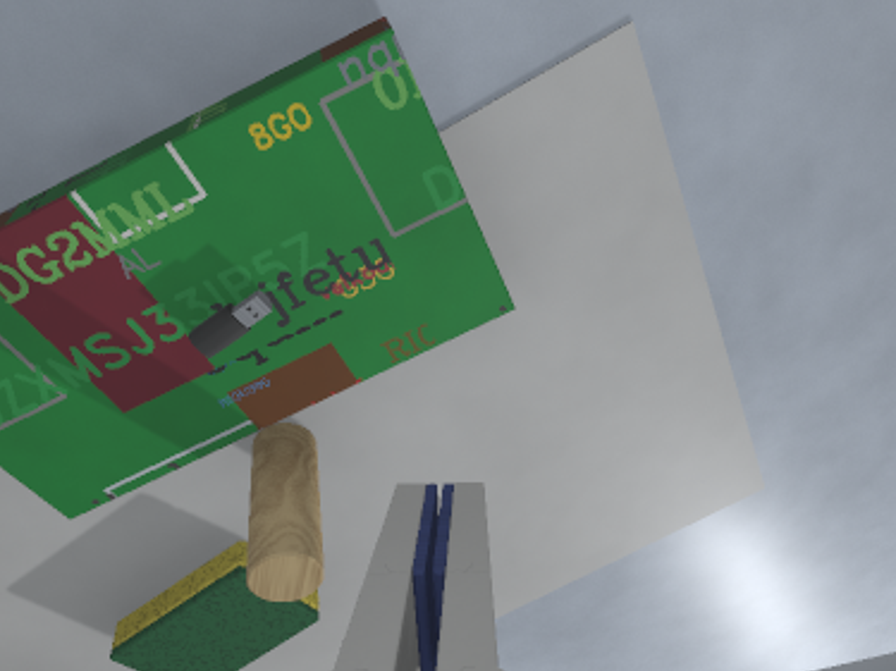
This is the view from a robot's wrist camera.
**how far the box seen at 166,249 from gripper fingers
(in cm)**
Approximately 18.2 cm

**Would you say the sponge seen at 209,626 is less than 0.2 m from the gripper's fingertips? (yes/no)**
No

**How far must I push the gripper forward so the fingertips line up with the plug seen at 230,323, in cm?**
Approximately 14.6 cm

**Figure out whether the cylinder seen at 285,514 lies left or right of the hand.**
Left

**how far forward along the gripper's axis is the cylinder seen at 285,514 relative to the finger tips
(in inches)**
Approximately 5.5 in

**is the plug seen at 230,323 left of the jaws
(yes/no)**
Yes

